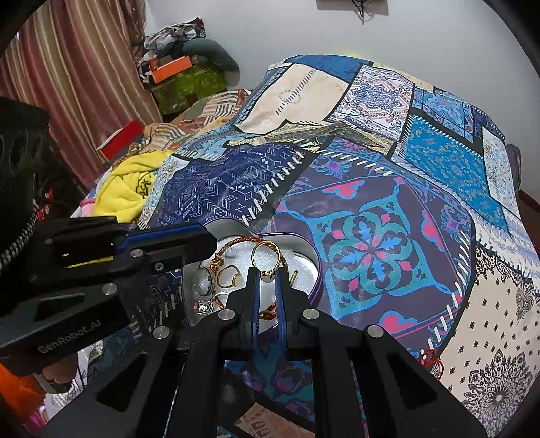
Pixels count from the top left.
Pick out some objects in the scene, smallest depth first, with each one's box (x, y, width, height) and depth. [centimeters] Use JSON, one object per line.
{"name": "yellow cloth", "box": [93, 151, 79, 72], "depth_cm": 37.7}
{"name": "red box", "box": [98, 120, 46, 42], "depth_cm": 83.8}
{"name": "orange box", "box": [152, 56, 40, 27], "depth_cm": 99.8}

